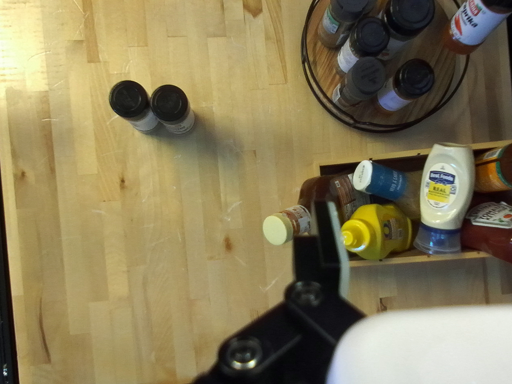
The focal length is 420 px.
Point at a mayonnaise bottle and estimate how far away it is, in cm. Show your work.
Position in the image: (448, 167)
Edges: (437, 253), (453, 143)
Size in the image = sqrt((453 - 437)^2 + (253 - 143)^2) = 111 px
Physical size: about 13.8 cm
Depth = focal length * physical size / size in the image = 420 * 13.8 / 111 = 52.2 cm
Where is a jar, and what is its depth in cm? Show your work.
Position in the image: (411, 82)
Edges: (393, 75), (415, 98)
Size in the image = sqrt((415 - 393)^2 + (98 - 75)^2) = 32 px
Physical size: about 3.9 cm
Depth = focal length * physical size / size in the image = 420 * 3.9 / 32 = 51.2 cm
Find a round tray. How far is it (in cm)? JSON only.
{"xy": [366, 119], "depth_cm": 61.5}
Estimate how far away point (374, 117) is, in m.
0.61
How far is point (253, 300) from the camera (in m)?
0.62
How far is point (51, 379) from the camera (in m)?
0.59
